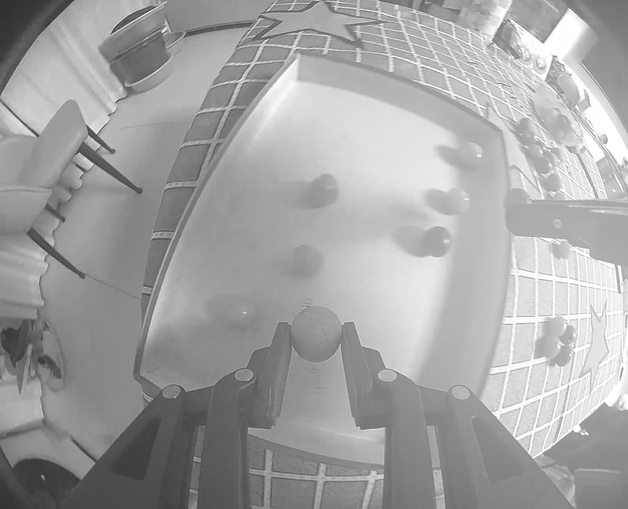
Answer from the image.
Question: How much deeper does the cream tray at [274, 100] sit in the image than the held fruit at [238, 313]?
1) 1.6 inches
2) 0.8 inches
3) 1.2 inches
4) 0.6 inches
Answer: 1)

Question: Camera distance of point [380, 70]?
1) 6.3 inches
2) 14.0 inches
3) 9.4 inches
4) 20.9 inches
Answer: 1)

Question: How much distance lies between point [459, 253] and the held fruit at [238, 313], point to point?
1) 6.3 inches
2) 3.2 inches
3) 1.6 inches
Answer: 1)

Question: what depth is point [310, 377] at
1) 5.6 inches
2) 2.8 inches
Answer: 1)

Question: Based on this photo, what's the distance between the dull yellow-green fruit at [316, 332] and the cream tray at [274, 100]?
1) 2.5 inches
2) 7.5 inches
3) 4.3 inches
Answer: 2)

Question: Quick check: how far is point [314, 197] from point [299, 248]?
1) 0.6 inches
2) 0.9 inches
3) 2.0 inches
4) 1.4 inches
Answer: 4)

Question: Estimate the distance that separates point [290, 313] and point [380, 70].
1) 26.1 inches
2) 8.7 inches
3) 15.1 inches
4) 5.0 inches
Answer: 2)

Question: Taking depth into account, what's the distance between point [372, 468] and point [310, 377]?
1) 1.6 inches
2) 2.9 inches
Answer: 2)

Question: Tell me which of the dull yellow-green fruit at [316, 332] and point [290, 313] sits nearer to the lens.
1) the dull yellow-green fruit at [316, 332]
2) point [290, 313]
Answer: 1)

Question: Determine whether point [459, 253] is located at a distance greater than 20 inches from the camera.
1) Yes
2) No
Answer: 2)

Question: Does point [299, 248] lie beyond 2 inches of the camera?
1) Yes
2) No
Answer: 1)

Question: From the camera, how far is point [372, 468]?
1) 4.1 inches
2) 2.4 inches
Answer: 1)

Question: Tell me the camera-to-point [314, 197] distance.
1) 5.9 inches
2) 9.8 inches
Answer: 1)

